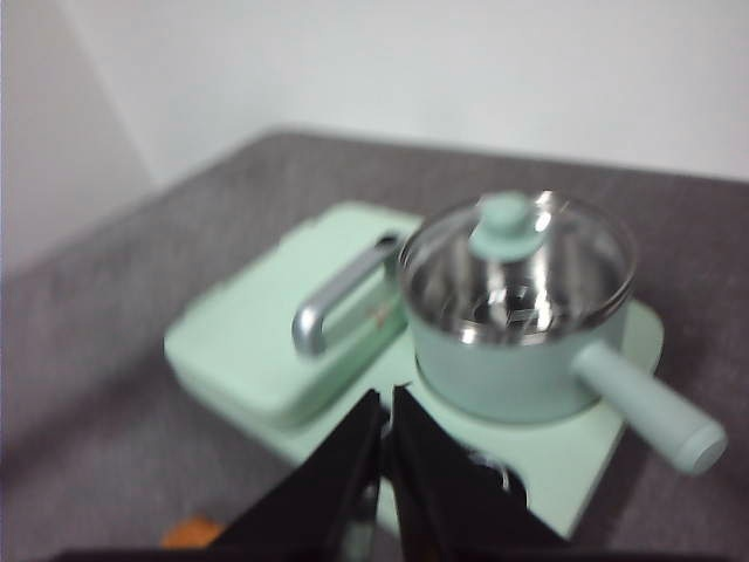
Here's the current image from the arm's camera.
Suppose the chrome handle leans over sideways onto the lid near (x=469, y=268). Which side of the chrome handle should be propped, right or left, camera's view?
right
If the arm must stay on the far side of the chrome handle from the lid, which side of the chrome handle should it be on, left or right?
left
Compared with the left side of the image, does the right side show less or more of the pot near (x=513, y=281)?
more
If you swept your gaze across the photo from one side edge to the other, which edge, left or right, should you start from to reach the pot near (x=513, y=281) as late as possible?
left
